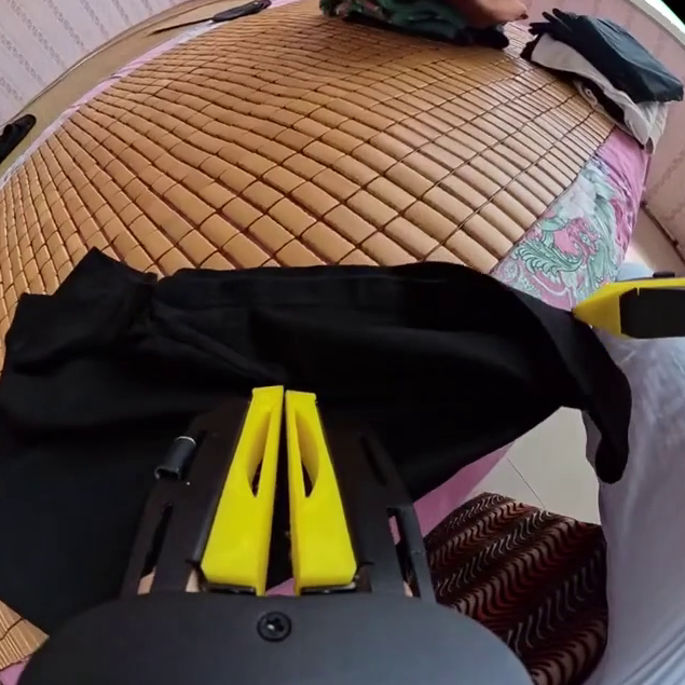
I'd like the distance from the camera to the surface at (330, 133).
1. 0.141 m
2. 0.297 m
2

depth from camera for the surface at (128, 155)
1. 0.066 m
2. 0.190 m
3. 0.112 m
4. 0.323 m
4

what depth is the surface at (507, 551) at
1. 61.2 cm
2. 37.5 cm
2

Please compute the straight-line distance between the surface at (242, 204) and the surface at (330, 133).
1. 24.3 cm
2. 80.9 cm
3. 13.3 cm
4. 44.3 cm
3

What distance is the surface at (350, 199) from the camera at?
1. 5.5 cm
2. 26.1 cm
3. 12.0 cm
2

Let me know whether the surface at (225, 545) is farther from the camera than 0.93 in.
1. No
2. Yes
2

